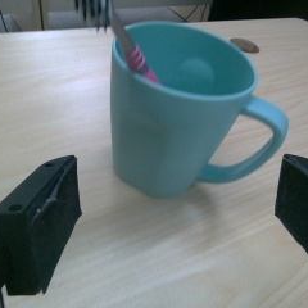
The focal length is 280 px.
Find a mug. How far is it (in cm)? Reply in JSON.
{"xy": [181, 109], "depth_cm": 14.4}
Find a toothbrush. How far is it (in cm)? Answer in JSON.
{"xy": [127, 44], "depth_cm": 13.0}
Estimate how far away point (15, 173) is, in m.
0.20
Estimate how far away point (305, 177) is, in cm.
8.2
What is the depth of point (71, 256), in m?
0.17
